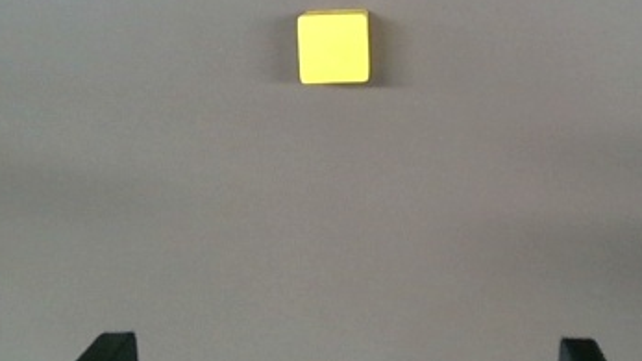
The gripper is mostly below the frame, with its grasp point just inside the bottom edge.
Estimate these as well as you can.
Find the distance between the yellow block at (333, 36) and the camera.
about 51.1 cm
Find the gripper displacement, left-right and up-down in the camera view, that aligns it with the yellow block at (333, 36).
left by 3.5 cm; up by 6.1 cm
